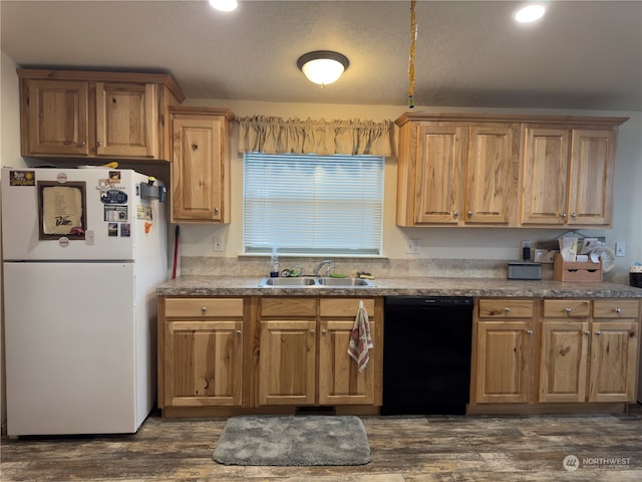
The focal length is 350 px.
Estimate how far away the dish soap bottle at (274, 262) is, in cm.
293.0
